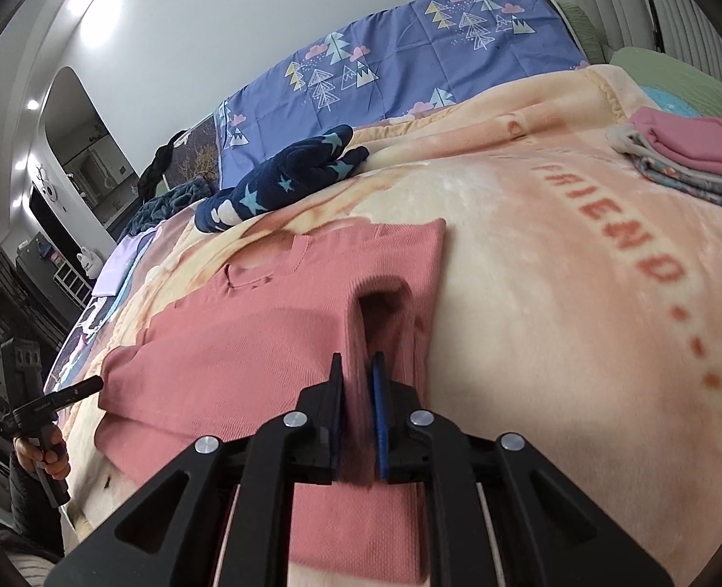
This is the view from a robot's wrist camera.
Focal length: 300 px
The scene depth at the blanket seen at (555, 359) is 10.4 centimeters.
Checking pixel (383, 419) against pixel (284, 107), the farther from the camera turns out to be pixel (284, 107).
The scene depth at pixel (479, 335) is 13.5 centimeters.
Relative to the camera, pixel (454, 181) sits at a depth of 24.8 centimeters.
Pixel (300, 106) has a depth from the camera of 90.0 centimeters.
